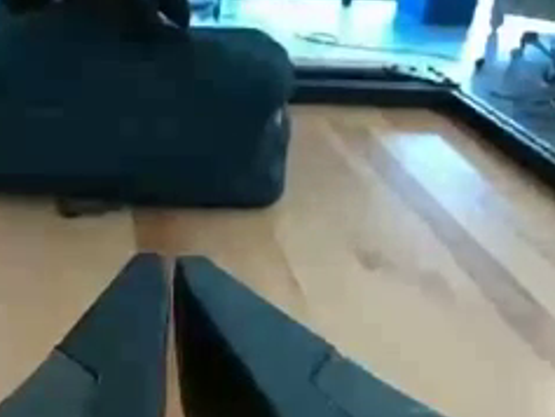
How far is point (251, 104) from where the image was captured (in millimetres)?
516

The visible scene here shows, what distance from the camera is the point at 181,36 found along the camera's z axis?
0.508 m

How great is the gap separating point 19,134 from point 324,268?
0.222 m

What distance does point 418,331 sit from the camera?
16.72 inches

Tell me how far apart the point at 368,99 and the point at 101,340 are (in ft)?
2.367

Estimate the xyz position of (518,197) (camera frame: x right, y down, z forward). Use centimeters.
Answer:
(17.2, -0.9, 60.4)

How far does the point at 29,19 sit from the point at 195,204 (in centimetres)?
17.2

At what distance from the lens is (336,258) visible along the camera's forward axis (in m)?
0.479

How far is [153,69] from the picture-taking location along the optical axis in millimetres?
503

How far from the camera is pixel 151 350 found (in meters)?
0.074

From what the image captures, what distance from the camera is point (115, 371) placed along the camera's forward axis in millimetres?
69

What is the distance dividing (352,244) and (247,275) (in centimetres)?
8.4

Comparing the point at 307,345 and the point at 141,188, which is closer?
the point at 307,345

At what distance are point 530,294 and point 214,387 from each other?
423 millimetres

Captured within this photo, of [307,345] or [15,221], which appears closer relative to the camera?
[307,345]

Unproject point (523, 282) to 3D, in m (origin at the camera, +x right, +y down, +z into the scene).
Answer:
(0.140, 0.042, 0.488)

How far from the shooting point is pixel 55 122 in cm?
50.1

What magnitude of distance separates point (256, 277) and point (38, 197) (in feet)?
0.561

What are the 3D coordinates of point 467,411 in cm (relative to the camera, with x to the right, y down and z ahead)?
(8.3, 9.2, 37.6)

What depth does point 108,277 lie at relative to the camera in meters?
0.429
